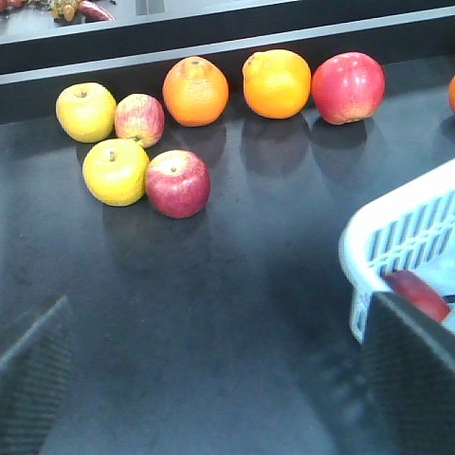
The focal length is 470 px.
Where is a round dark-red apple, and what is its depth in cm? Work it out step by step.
Pixel: (348, 82)
Endpoints: (314, 99), (384, 75)
Size in the image = √((384 - 314)² + (99 - 75)²) = 74 px
Actual size ≈ 9.1 cm
Depth = focal length · actual size / size in the image = 470 · 9.1 / 74 = 57.8 cm
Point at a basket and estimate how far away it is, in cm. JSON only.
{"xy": [443, 227], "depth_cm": 45.5}
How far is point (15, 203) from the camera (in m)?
0.611
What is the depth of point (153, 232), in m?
0.565
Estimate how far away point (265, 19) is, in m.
0.765
